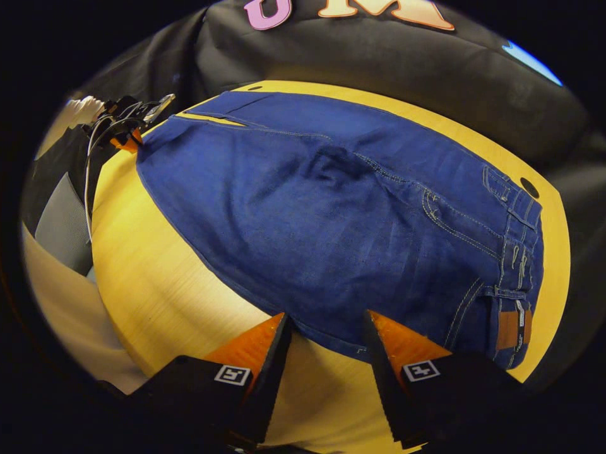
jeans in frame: yes
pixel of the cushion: not in this picture
